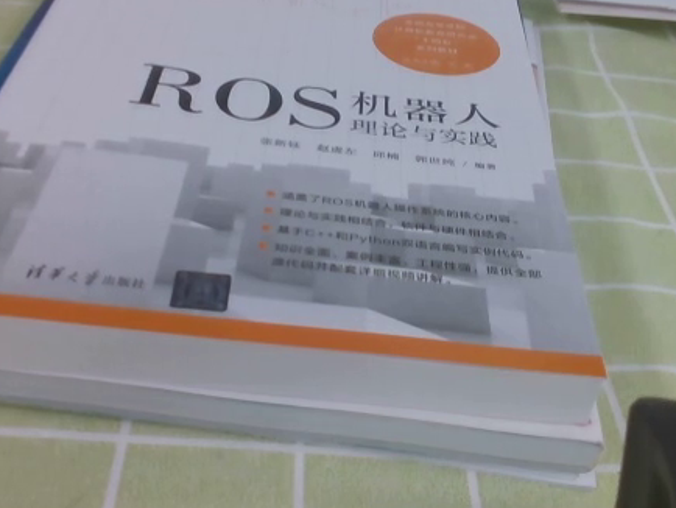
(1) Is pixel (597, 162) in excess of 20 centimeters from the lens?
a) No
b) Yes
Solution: b
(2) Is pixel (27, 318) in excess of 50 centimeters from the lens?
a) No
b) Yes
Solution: a
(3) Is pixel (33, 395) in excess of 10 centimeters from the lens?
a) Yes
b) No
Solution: a
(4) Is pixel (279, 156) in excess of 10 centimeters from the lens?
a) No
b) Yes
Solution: b
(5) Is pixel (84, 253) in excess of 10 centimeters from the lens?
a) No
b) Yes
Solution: b
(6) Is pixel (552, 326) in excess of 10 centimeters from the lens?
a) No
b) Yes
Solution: b
